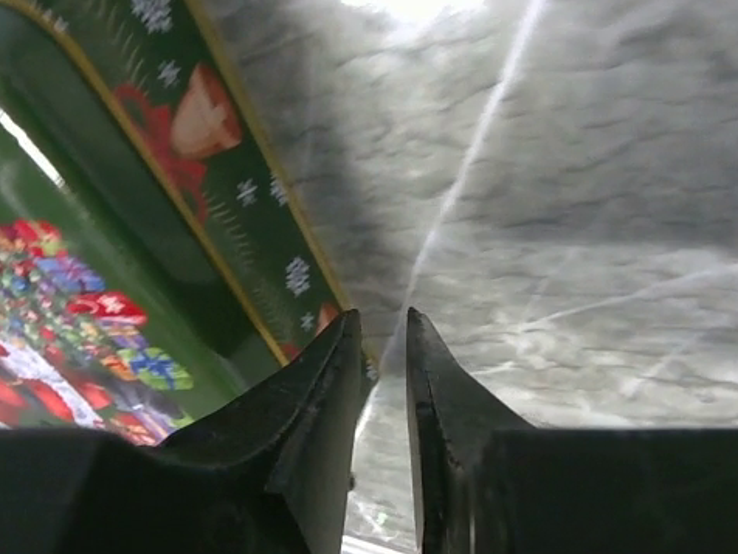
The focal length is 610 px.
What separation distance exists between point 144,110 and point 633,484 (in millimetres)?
119

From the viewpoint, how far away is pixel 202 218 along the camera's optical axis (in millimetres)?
139

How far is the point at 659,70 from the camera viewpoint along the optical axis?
0.372ft

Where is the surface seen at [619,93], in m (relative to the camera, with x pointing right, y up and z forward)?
(0.051, 0.037, 0.120)

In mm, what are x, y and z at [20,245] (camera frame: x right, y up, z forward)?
(-71, 6, 127)

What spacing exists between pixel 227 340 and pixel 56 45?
0.231 feet

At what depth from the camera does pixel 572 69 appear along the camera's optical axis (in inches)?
4.72

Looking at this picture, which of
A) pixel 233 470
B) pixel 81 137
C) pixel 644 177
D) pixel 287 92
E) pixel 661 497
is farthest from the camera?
pixel 287 92

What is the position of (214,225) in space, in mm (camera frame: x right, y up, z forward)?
(-36, 12, 143)

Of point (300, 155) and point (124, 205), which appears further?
point (300, 155)

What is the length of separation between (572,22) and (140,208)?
9.3cm

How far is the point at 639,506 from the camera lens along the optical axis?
0.031 m

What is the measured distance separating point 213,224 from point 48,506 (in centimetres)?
11.4

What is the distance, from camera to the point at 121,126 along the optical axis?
4.72 inches

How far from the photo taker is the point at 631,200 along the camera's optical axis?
0.136m

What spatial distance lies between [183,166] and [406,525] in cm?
25.5

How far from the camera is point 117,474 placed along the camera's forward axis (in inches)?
1.50

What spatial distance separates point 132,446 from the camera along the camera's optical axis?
0.132ft

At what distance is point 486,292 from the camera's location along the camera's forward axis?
0.177m

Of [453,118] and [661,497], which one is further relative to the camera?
[453,118]

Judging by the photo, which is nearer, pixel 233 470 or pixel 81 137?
pixel 233 470

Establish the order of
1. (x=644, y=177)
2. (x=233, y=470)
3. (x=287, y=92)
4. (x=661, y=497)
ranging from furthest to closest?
(x=287, y=92)
(x=644, y=177)
(x=233, y=470)
(x=661, y=497)

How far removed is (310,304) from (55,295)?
6.7 centimetres
